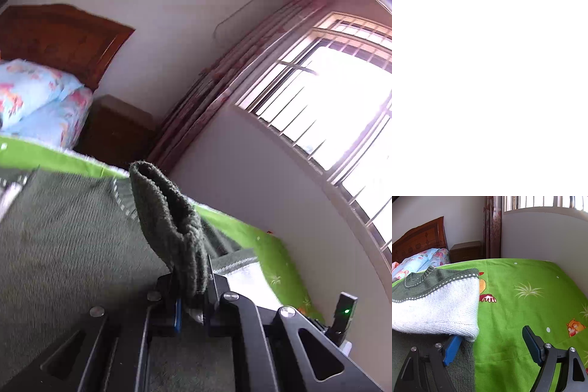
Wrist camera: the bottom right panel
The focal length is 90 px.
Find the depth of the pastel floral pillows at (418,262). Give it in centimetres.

Close to 77.6 centimetres.

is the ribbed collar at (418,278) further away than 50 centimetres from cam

No

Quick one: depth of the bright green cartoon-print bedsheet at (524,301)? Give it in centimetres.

It's about 17.2 centimetres away.

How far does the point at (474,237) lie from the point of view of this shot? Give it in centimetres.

Roughly 138.6 centimetres.

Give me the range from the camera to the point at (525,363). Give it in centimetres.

Its depth is about 9.2 centimetres.

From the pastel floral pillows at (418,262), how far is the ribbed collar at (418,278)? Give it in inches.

Just about 33.5 inches.

